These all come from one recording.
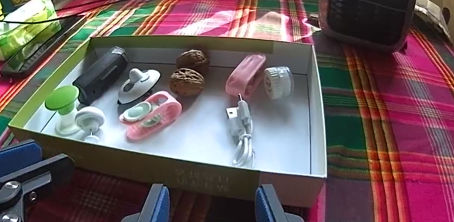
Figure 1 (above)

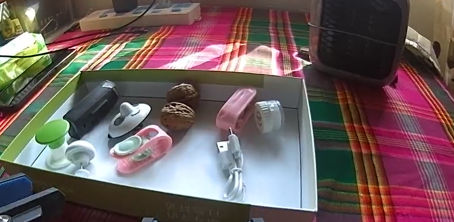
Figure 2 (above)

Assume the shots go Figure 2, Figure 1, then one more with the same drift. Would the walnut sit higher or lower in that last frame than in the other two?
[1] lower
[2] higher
[2] higher

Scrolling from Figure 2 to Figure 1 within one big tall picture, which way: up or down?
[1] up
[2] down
[2] down

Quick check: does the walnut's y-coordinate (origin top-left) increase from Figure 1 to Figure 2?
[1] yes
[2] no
[1] yes

